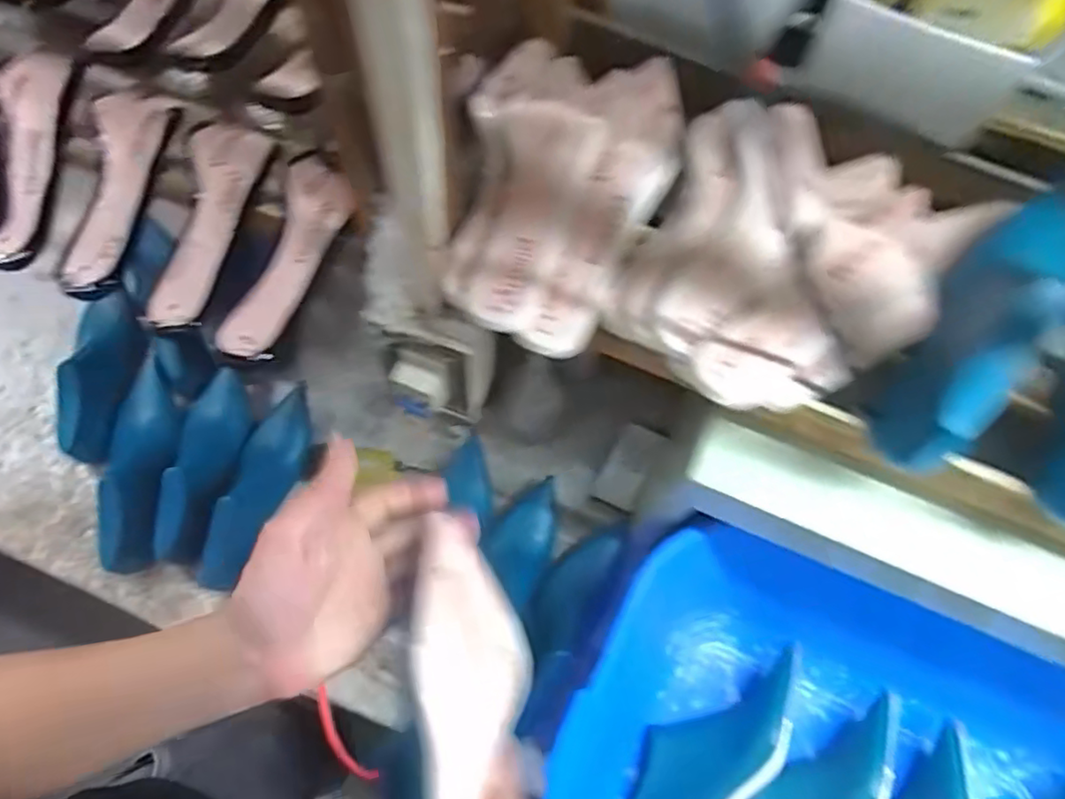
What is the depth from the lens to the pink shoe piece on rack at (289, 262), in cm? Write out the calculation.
Edges: (325, 159), (237, 359)
Real span across the view: about 17.1 cm
Apparent span = sqrt((325 - 237)^2 + (359 - 159)^2) = 219 px
Focal length: about 630 px
Depth = focal length * real span / apparent span = 630 * 17.1 / 219 = 49.2 cm
